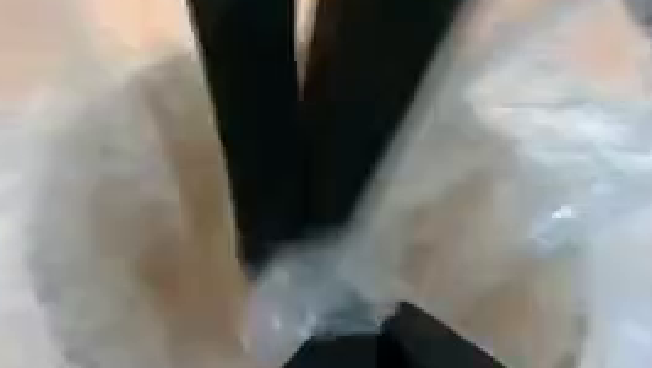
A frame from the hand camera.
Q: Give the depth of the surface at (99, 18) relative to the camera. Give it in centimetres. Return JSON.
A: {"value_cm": 31.3}
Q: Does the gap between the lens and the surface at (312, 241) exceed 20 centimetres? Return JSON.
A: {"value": false}
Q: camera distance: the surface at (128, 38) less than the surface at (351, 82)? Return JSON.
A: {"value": false}
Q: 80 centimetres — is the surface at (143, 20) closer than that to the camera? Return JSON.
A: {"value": true}
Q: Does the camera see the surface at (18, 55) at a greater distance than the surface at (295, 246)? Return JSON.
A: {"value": true}
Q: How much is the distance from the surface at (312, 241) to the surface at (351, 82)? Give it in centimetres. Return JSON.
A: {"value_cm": 2.5}
